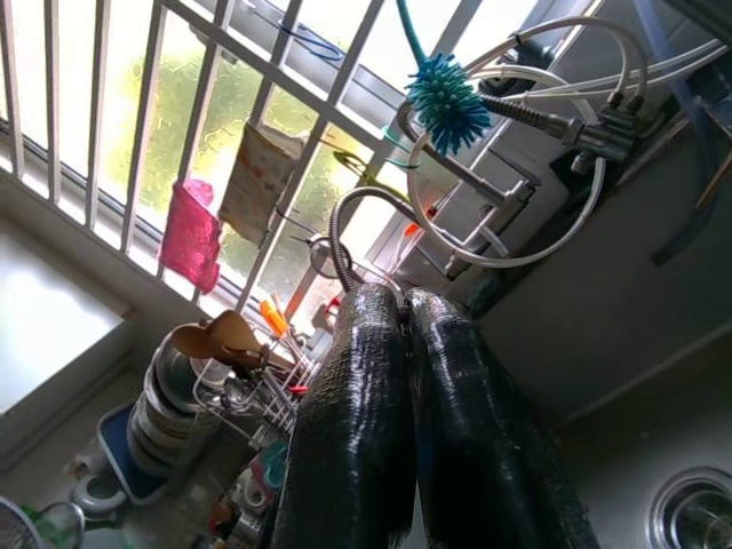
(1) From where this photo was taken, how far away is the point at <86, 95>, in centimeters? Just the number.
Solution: 95.1
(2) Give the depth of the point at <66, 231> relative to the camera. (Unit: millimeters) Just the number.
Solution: 1098
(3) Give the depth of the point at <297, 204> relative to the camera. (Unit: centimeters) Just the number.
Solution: 81.7
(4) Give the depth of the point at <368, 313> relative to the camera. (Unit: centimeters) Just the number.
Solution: 7.9
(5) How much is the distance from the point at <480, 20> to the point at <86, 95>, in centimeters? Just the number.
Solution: 82.7
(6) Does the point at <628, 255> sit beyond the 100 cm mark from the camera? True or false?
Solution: false
